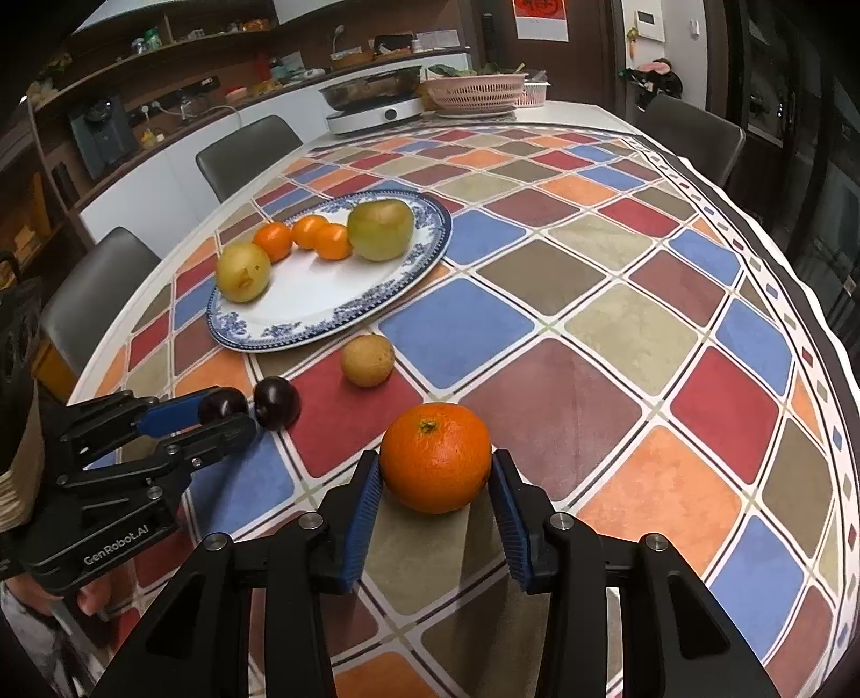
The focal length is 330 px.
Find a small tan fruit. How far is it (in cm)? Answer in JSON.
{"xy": [367, 360], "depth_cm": 15.6}
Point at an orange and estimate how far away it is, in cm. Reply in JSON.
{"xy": [436, 457], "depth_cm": 10.1}
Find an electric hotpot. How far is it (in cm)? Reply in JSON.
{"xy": [377, 100], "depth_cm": 56.1}
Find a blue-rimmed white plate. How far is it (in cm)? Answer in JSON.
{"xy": [301, 317], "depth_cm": 20.6}
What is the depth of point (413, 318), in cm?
19.7
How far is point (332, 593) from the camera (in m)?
0.061
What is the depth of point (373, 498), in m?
0.102
